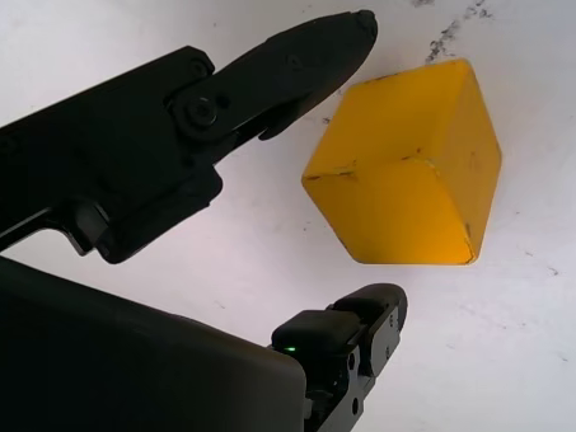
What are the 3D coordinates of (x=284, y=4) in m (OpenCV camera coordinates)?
(-0.002, -0.075, 0.180)

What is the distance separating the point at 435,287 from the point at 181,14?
187mm

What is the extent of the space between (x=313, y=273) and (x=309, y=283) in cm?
1.3

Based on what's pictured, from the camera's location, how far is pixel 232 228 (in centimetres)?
31.3

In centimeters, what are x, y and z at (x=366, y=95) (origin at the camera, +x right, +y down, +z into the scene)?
(2.8, -4.3, 18.3)

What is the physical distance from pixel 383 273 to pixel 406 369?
4.67 inches

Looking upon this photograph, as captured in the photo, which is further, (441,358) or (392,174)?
(441,358)

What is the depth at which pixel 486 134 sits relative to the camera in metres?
0.18

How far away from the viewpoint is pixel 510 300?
10.15 inches

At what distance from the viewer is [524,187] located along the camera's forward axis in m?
0.20

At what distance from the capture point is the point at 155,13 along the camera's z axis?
208 mm

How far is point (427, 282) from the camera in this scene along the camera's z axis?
27.5 centimetres

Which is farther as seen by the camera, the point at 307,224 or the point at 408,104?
the point at 307,224

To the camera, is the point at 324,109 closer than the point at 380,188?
No

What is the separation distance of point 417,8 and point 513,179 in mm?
78

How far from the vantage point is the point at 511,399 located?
1.112 ft

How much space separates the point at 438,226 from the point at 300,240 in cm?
13.9

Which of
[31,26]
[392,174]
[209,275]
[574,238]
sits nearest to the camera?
[392,174]

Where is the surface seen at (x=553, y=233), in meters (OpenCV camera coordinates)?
(0.109, 0.007, 0.211)

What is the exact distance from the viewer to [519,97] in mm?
171

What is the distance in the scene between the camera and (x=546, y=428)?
13.82 inches

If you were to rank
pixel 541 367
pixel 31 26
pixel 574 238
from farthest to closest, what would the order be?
1. pixel 541 367
2. pixel 31 26
3. pixel 574 238

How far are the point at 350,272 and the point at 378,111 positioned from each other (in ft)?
0.47
